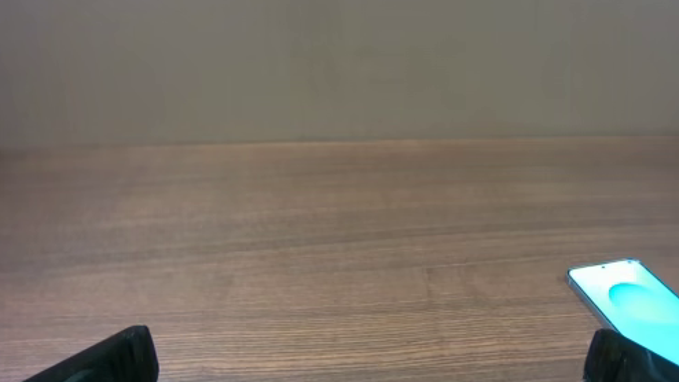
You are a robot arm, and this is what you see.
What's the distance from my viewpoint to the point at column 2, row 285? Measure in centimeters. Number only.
38.7

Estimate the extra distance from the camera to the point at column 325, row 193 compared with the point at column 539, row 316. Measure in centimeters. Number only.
17.6

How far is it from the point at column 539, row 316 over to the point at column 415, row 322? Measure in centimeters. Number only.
9.4

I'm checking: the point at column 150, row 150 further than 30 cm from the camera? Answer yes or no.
yes

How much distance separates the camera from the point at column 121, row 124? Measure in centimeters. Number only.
61.3

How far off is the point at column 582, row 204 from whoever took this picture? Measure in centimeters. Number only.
45.6

